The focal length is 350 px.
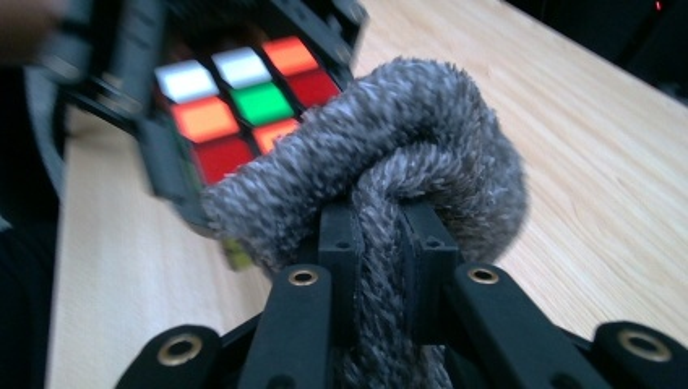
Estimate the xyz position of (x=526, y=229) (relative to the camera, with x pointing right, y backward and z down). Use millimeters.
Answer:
(135, -257, 25)

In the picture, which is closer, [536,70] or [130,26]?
[130,26]

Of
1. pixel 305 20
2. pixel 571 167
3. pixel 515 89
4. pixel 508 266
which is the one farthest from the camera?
pixel 515 89

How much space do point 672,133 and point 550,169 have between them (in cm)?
16.4

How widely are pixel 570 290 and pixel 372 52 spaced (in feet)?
1.042

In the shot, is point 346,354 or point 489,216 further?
point 489,216

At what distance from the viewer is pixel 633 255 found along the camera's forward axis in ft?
0.813

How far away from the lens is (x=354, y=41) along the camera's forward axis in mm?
152

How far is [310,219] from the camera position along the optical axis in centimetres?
8.9

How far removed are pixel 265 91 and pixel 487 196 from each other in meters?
0.077

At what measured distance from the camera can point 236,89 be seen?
0.116 m

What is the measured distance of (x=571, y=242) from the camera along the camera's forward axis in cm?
25.1

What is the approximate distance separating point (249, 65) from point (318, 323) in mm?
97

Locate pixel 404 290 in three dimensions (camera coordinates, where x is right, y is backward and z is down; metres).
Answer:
(0.014, -0.081, 0.022)

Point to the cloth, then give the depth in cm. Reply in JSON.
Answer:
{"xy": [382, 201], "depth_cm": 8.7}

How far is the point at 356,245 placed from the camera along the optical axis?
7.3 centimetres

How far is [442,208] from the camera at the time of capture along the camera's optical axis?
0.317ft

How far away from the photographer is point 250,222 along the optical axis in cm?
8.2
